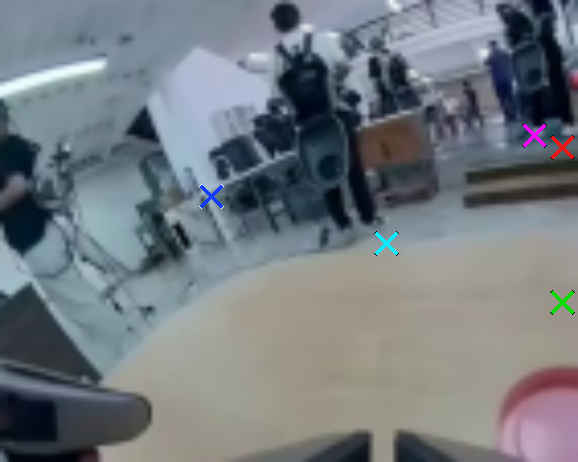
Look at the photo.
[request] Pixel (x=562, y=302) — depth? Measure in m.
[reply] 0.16 meters.
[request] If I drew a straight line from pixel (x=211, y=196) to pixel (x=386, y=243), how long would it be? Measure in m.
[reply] 2.99 meters.
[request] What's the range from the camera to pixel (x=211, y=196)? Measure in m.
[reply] 4.12 meters.
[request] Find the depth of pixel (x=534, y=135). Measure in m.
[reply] 2.04 meters.
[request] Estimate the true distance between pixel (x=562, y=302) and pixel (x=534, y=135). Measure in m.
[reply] 2.96 meters.
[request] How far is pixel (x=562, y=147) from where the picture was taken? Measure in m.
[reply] 1.60 meters.
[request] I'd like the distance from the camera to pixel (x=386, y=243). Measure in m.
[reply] 1.70 meters.
